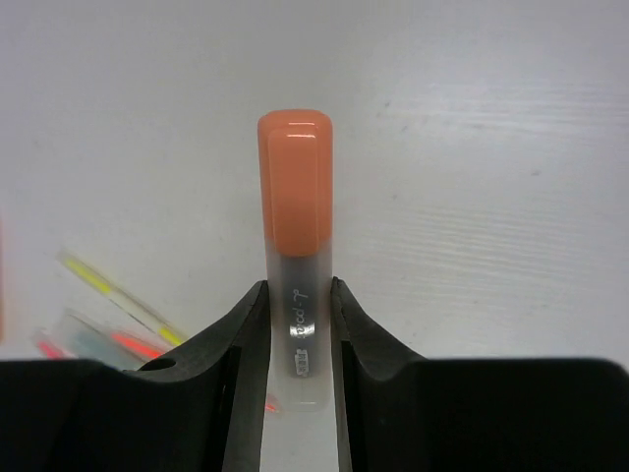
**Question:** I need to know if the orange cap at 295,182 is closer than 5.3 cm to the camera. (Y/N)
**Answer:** N

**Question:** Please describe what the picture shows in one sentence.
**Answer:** A black two-fingered gripper holds a slim item with an orange upper part and a translucent grey lower part above a pale surface, with several blurred, colourful stick-like items at the lower left.

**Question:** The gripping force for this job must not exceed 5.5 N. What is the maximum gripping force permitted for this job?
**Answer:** The maximum permitted gripping force is 5.5 N.

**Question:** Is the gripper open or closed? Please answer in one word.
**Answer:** Closed

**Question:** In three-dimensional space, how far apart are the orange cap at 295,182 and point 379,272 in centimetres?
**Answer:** 15.9 cm

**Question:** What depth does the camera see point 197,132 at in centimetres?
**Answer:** 27.6 cm

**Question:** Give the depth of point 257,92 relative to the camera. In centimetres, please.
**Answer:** 26.6 cm

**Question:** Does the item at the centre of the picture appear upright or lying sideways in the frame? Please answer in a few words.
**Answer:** Upright in the frame

